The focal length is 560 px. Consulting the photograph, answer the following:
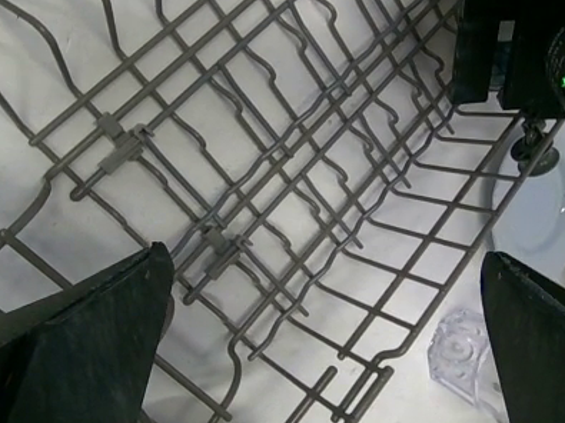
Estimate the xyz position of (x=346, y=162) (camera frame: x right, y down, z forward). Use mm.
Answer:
(44, -33, 373)

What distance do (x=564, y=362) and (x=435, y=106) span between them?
337mm

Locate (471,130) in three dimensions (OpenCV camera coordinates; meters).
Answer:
(0.151, -0.065, 0.433)

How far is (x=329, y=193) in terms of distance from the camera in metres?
0.369

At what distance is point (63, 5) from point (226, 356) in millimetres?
214

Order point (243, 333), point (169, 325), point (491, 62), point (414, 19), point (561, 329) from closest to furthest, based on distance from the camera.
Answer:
point (561, 329) → point (491, 62) → point (169, 325) → point (243, 333) → point (414, 19)

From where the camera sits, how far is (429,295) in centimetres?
44.2

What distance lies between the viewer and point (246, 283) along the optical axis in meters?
0.347

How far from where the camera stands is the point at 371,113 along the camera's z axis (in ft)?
1.233

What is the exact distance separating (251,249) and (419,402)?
0.219 metres

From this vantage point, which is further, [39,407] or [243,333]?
[243,333]

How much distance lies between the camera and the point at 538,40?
24.1 cm

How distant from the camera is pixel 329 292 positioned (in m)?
0.372

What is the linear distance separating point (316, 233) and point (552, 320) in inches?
10.92

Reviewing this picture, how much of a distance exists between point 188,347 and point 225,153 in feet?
0.378

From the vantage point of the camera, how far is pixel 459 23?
0.261m

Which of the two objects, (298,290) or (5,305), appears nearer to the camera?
(5,305)

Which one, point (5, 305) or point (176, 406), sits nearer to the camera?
point (5, 305)

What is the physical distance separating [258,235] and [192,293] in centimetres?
5.3

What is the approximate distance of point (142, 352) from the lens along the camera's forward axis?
0.135 meters

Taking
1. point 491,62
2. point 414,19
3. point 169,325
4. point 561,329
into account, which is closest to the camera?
point 561,329

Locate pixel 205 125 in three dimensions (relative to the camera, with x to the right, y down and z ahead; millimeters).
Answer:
(-42, -48, 318)

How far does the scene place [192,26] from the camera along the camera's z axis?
305 millimetres
